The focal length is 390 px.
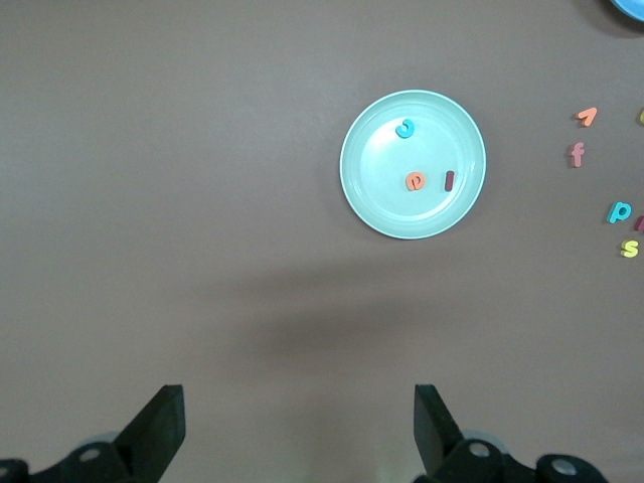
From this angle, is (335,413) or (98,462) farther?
(335,413)

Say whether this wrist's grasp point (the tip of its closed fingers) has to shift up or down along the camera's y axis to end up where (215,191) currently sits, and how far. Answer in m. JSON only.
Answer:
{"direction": "up", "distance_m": 0.139}

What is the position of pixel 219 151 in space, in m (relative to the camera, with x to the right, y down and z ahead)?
(-0.147, -0.132, 0.543)

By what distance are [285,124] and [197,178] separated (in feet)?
0.476

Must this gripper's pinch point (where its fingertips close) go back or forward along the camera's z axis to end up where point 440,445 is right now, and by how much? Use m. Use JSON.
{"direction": "back", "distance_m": 0.049}

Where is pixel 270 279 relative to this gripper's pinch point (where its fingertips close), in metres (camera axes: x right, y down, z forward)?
(-0.071, -0.013, 0.412)

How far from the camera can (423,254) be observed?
22.48 inches

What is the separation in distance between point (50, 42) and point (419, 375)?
27.70 inches

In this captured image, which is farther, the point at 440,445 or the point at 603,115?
the point at 603,115

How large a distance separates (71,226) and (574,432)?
0.840 m

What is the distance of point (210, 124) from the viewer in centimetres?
53.7

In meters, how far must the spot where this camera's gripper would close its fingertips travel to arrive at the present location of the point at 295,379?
0.466

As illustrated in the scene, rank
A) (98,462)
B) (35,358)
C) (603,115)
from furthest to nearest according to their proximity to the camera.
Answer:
1. (35,358)
2. (603,115)
3. (98,462)

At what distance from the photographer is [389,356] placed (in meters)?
0.599

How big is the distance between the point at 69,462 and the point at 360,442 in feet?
1.966

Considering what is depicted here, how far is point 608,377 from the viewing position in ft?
1.993

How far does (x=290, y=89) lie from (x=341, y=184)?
0.148m

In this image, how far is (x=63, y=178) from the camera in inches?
21.61

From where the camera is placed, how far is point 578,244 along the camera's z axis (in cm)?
56.9

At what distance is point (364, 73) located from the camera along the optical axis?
0.526m

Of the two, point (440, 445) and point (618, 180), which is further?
point (618, 180)

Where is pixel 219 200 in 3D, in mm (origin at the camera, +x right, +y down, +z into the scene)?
(-150, -64, 556)

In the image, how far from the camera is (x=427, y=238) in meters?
0.567

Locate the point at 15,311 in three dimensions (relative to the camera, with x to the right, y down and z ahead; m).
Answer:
(-0.468, 0.099, 0.584)

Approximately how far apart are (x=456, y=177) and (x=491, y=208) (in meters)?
0.072

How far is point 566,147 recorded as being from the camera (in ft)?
1.787

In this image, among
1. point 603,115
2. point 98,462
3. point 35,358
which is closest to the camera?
point 98,462
